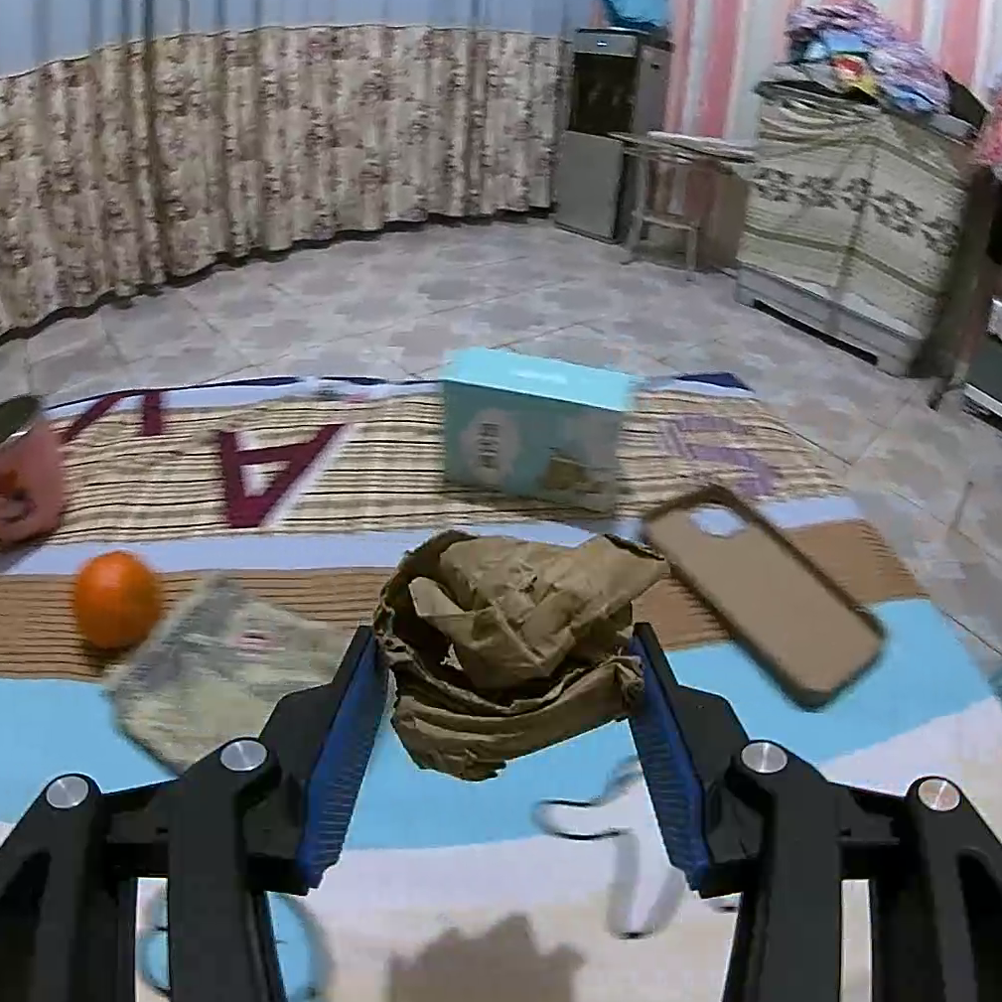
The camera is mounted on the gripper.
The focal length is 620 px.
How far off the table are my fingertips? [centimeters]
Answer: I'd estimate 11.9 centimetres.
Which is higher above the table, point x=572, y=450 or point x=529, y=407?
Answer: Point x=529, y=407 is higher.
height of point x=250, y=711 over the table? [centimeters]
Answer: Its height is 0.0 centimetres.
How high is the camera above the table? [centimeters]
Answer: The camera is at 22.6 centimetres.
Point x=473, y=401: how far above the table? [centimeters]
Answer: Its height is 5.5 centimetres.
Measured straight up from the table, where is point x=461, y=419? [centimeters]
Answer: It's 4.1 centimetres up.
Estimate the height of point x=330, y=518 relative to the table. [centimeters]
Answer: It's 0.0 centimetres up.
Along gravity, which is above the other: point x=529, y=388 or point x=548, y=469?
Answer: Point x=529, y=388 is higher.
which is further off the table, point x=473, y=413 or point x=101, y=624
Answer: Point x=473, y=413 is higher.
